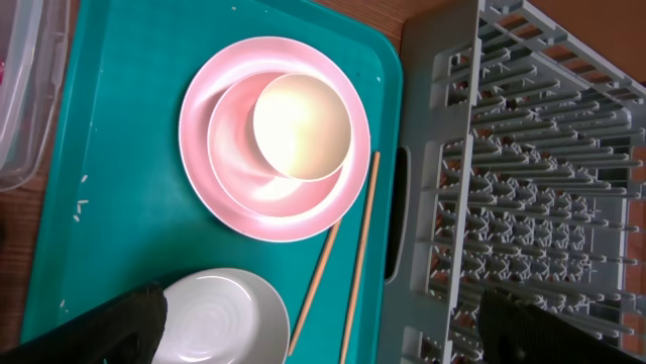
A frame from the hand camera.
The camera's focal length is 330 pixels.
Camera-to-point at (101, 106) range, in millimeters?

248 mm

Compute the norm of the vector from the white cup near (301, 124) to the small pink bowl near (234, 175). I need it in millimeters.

84 mm

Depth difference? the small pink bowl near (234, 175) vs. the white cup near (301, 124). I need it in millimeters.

47 mm

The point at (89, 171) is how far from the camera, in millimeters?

244 mm

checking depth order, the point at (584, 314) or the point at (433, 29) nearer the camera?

the point at (433, 29)

